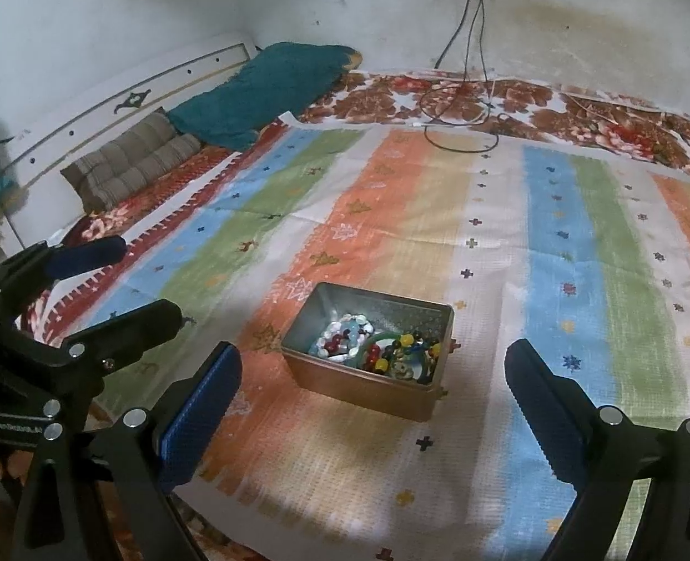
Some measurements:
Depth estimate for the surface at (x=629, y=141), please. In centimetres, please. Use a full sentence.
From the viewpoint of this photo, the surface at (x=629, y=141) is 61.7 centimetres away.
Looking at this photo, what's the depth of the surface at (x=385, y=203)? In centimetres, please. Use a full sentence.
The surface at (x=385, y=203) lies at roughly 55.8 centimetres from the camera.
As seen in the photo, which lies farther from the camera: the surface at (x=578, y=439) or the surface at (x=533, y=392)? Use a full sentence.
Checking the surface at (x=578, y=439) against the surface at (x=533, y=392), the farther from the camera turns out to be the surface at (x=533, y=392).
